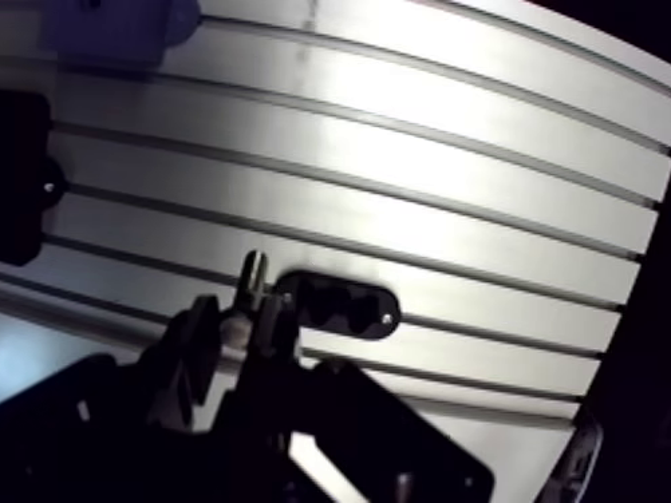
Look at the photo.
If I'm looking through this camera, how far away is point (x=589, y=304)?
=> 0.422 m
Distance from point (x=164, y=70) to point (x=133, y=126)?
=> 0.051 m
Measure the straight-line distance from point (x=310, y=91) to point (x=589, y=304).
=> 0.303 m
